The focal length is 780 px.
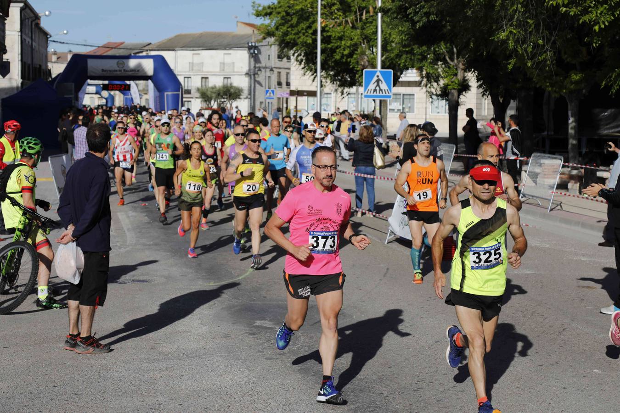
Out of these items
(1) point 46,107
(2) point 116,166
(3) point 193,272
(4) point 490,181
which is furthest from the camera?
(1) point 46,107

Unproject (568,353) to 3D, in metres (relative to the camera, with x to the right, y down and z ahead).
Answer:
(2.23, 1.27, 6.74)

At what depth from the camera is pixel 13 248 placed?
26.6ft

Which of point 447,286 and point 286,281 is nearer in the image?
point 286,281

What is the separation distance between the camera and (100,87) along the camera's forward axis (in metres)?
67.4

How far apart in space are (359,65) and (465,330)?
126ft

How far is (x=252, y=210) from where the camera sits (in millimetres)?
11164

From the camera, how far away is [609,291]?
9.27m

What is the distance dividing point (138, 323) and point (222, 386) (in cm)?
219

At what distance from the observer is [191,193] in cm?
1183

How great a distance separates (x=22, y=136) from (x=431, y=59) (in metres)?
18.5

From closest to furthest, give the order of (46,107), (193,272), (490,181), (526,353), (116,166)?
(490,181) < (526,353) < (193,272) < (116,166) < (46,107)

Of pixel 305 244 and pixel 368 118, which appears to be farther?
pixel 368 118

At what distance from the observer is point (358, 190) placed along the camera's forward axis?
15688 millimetres

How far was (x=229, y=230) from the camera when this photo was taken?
14.1m

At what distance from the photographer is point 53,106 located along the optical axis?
121ft

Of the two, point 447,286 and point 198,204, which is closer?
point 447,286

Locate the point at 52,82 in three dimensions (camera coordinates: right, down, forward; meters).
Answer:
(-14.47, -6.98, 43.91)

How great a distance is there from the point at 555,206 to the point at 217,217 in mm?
7298

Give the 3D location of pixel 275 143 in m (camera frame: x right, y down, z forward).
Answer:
(-0.66, -1.21, 15.03)

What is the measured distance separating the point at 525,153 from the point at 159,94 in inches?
954

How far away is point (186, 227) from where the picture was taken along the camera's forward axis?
39.9 feet

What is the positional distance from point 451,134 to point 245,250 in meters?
22.2
